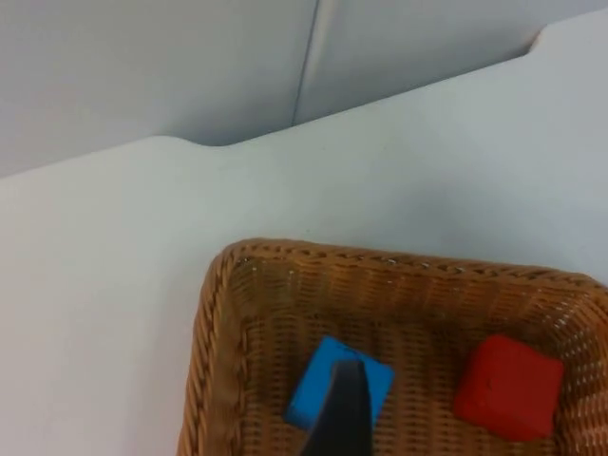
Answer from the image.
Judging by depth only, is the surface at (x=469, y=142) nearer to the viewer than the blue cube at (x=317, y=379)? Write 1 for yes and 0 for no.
0
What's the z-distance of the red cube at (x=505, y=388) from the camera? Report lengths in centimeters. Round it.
About 37 cm
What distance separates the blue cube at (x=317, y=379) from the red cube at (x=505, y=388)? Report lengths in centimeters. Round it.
About 12 cm
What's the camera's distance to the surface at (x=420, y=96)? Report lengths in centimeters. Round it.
About 55 cm
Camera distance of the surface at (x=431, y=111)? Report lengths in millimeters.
About 542 mm
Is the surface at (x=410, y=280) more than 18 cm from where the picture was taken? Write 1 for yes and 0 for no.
1
